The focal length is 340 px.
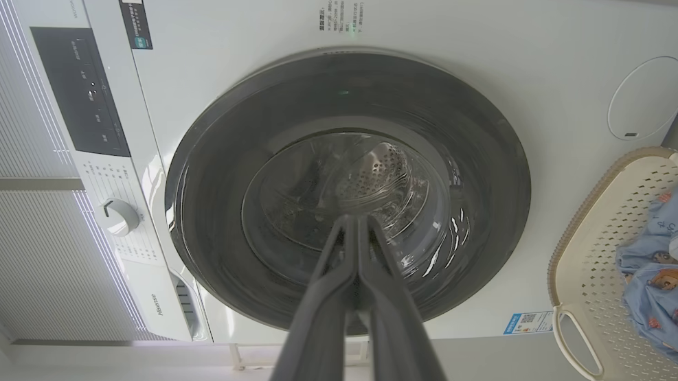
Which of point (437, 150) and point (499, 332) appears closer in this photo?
point (437, 150)

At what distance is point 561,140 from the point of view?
42.7cm

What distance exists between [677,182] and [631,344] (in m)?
0.224

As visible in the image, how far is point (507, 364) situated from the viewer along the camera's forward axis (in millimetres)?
893

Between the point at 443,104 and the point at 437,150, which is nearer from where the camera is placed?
the point at 443,104

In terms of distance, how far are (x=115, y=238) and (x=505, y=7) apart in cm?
59.4

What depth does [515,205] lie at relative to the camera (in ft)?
1.393

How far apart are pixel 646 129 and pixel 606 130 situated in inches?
2.29

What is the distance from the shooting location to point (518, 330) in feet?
2.133

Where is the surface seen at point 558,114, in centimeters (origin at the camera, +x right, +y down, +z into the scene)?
(27.5, -9.5, 40.7)

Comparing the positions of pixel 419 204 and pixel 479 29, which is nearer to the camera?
pixel 479 29

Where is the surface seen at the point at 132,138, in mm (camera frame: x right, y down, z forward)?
(-253, -64, 410)

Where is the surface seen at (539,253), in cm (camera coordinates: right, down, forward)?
(32.1, 10.2, 53.6)

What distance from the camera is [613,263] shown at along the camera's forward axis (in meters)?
0.493

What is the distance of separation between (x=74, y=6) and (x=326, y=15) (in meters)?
0.259

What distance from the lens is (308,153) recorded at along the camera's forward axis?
463mm

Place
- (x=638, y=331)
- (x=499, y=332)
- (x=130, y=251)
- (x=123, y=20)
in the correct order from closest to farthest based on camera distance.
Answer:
(x=123, y=20), (x=638, y=331), (x=130, y=251), (x=499, y=332)

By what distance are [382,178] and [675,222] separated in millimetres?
351

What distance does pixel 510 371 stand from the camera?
881 mm

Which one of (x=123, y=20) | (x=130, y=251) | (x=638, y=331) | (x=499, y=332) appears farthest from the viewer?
(x=499, y=332)

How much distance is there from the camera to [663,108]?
0.406 meters

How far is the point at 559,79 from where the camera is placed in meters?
0.382

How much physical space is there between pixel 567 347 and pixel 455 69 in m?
0.405
